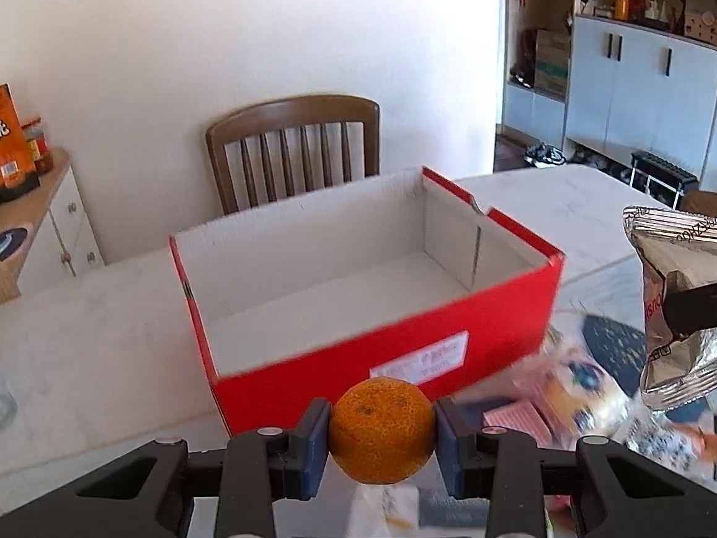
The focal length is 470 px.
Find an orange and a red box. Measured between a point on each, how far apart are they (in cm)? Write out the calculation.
Orange: pixel (381, 429), depth ≈ 12.0 cm
Red box: pixel (387, 341), depth ≈ 27.4 cm
Offset across the image ≈ 1.0 cm
Depth offset = 27.4 - 12.0 = 15.4 cm
Total distance = √(offset across the image² + depth offset²) = √(1.0² + 15.4²) = 15.4 cm
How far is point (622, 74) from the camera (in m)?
2.22
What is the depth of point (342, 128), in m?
1.13
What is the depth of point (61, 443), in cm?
32.5
